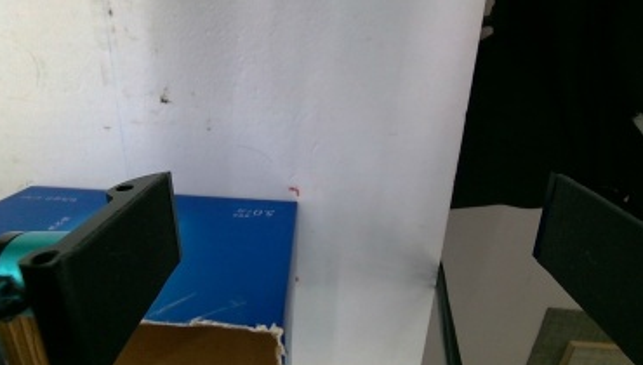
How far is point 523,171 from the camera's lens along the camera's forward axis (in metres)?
0.411

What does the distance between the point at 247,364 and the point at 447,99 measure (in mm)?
250

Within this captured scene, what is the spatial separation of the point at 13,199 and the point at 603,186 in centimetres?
55.8

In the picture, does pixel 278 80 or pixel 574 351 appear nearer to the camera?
pixel 278 80

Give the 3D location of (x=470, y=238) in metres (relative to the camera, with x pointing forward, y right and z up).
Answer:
(1.006, 0.397, -0.151)

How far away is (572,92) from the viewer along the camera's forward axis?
36.3cm

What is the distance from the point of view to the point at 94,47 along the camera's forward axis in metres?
0.296

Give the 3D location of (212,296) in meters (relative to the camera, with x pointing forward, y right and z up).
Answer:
(0.216, -0.062, -0.065)

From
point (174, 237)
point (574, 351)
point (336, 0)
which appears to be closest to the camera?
point (174, 237)

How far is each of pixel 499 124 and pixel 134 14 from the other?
0.357 meters

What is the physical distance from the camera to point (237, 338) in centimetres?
20.3

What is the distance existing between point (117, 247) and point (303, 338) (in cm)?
36.0

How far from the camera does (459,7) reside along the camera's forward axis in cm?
29.3

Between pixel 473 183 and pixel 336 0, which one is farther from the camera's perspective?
pixel 473 183

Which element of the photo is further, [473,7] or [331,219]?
[331,219]

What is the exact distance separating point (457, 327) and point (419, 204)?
3.015 feet

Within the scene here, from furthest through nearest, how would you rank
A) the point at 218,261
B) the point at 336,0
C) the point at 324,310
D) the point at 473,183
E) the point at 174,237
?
the point at 473,183, the point at 324,310, the point at 336,0, the point at 218,261, the point at 174,237

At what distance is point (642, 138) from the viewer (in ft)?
1.177

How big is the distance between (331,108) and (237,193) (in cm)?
11.4

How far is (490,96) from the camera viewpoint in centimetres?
38.9

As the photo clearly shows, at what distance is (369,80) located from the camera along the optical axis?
310 millimetres

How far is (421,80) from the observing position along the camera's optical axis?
1.019 ft

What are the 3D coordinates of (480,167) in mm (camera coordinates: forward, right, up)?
(415, 176, 16)
